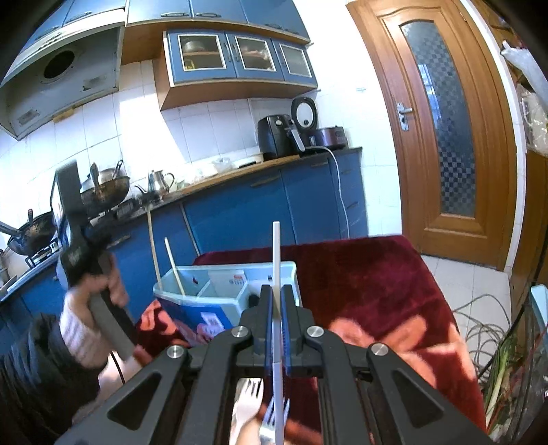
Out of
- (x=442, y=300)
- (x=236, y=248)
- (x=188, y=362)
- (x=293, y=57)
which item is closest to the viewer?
(x=188, y=362)

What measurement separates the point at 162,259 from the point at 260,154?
0.809m

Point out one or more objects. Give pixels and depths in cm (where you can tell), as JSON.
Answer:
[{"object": "forks", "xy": [249, 405], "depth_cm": 17.3}, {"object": "door", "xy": [442, 130]}]

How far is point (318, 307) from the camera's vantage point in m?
0.309

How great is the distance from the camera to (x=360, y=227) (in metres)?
1.471

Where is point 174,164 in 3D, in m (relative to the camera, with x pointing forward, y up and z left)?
(1.068, 0.426, 0.581)

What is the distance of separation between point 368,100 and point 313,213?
90.1 centimetres

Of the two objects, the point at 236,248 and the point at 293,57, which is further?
the point at 293,57

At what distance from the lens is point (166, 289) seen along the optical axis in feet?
0.876

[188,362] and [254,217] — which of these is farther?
[254,217]

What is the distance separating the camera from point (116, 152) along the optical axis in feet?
2.745

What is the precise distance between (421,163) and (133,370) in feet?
5.050

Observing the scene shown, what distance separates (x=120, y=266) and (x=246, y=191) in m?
0.562

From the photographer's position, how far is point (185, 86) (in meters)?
0.762

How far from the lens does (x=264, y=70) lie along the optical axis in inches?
38.39

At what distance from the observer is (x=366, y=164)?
134.6 cm

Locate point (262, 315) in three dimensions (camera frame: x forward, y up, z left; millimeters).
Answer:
(89, -35, 5)

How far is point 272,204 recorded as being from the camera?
92.3 centimetres
